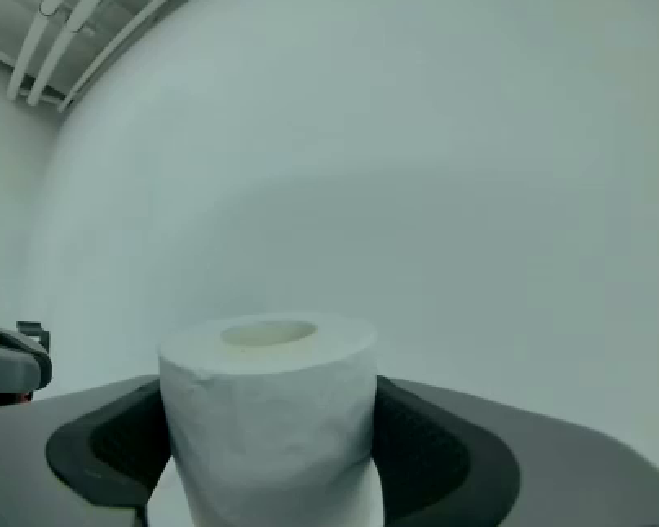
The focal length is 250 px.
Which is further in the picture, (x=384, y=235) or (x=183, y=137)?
(x=183, y=137)

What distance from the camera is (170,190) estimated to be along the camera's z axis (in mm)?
387

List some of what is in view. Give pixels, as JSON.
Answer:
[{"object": "upright toilet paper roll", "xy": [269, 442]}]

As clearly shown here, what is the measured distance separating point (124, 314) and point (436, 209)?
540mm

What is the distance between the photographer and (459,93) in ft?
0.900

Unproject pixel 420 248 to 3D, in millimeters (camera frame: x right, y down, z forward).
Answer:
(94, -15, 259)

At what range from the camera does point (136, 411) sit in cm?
6.1

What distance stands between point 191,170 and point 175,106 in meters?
0.244

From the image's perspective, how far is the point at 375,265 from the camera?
0.878ft

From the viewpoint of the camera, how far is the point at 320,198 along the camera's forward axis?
0.982ft

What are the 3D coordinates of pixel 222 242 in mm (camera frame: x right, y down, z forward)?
(-152, -30, 328)

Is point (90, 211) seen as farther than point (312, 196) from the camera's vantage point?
Yes

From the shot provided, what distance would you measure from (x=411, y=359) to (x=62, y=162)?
1.634 metres

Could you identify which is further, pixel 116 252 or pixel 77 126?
pixel 77 126

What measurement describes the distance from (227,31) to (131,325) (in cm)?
75.1

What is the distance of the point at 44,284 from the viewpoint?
1.823ft

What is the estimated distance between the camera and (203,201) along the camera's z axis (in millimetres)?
356

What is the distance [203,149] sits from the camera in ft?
1.251
